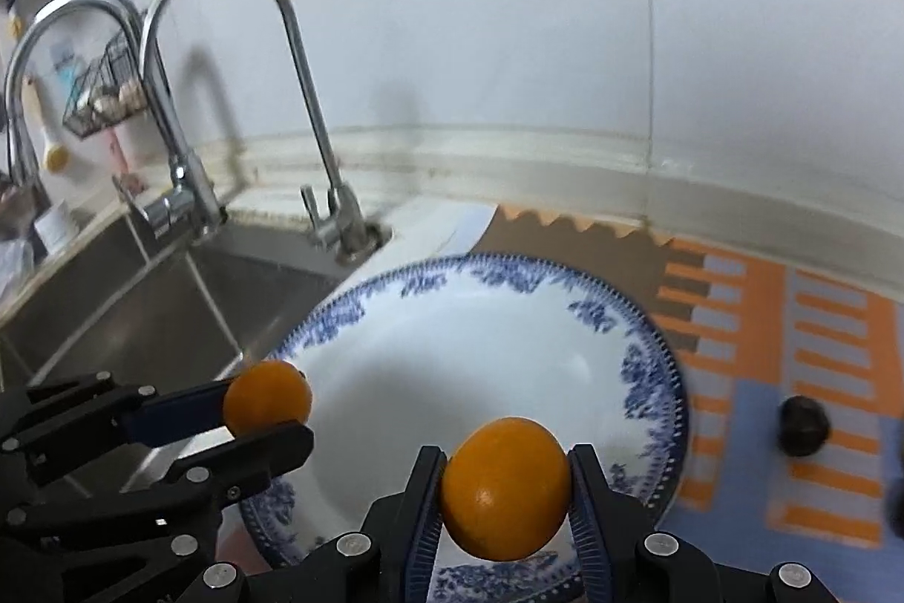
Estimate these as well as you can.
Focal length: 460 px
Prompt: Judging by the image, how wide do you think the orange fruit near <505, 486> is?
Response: Somewhere near 3.4 cm.

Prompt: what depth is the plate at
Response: Close to 24.0 cm.

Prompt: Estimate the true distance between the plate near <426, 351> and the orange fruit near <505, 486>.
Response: My estimate is 15.0 cm.

